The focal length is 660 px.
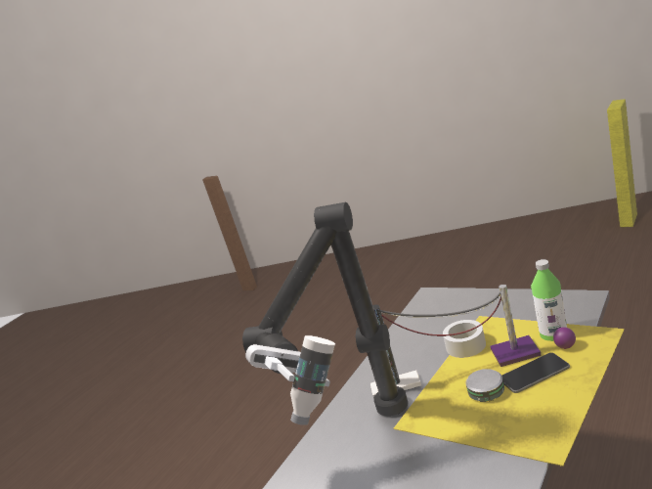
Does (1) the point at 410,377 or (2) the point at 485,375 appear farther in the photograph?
(1) the point at 410,377

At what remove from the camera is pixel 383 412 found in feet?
4.997

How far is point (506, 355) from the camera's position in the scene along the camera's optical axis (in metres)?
1.581

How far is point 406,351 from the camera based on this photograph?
1757 mm

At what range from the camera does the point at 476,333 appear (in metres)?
1.649

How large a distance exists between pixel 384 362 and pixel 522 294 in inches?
22.74

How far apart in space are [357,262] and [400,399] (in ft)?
1.193

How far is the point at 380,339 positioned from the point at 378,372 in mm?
92

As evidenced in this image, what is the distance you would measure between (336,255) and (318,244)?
0.061 meters

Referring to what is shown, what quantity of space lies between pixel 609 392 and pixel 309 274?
178.2 centimetres

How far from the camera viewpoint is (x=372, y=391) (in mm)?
1604

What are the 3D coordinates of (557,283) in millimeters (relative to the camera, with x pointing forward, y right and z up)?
(1562, 562, -94)

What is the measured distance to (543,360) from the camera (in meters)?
1.533

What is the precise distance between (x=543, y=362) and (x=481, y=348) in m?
0.175

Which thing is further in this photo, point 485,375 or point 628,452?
point 628,452

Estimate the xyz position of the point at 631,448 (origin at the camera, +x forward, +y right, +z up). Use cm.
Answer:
(228.0, 108.9, -72.7)

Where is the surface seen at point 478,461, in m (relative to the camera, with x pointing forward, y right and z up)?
(1.314, 0.309, -0.439)

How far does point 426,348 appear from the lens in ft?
5.715

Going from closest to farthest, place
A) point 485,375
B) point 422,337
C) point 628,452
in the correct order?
point 485,375 → point 422,337 → point 628,452

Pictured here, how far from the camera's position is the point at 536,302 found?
1589 mm

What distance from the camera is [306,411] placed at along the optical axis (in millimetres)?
1083

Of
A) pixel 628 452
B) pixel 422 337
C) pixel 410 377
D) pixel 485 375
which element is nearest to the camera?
pixel 485 375
